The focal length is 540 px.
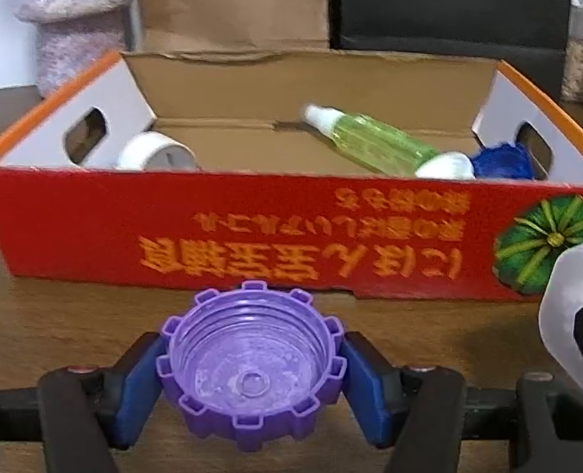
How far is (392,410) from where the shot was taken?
106 mm

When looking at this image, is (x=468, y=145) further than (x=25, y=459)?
Yes

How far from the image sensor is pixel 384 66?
41.7cm

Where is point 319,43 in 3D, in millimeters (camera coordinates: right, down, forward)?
(32, -203, 538)

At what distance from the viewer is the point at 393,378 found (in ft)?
0.380

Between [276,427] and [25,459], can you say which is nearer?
[276,427]

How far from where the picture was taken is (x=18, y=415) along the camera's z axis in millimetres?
92

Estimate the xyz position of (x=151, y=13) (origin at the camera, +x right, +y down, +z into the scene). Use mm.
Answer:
(-154, -248, 544)

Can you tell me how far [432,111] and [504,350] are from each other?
258 mm

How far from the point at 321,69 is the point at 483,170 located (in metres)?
0.163

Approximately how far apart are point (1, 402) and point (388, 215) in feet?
0.588

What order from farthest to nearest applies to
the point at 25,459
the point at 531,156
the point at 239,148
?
the point at 239,148, the point at 531,156, the point at 25,459

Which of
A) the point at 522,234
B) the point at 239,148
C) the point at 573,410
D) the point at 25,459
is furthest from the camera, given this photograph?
the point at 239,148

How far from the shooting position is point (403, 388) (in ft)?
0.366

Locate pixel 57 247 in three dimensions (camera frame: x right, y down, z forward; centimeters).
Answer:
(-12.0, 0.7, 25.7)

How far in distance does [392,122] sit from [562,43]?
243 millimetres

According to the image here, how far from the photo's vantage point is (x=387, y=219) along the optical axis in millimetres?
235

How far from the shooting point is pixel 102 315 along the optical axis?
9.91 inches

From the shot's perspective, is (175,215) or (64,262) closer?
(175,215)

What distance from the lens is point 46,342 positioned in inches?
9.17

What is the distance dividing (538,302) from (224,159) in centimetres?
24.8

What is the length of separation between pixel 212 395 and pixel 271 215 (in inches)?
4.33

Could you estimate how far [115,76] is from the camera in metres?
0.402
